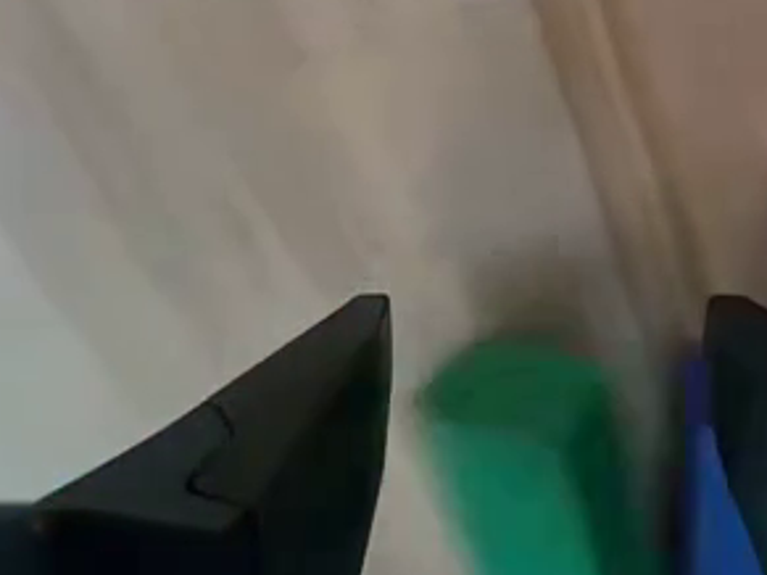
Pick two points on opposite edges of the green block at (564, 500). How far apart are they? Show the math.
Actual span ≈ 2.6 cm
Edges: (463, 530), (627, 482)
Span in the image = sqrt((627 - 463)^2 + (530 - 482)^2) = 171 px
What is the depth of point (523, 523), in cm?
12.4
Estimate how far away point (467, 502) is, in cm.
12.5
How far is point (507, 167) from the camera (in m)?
0.11
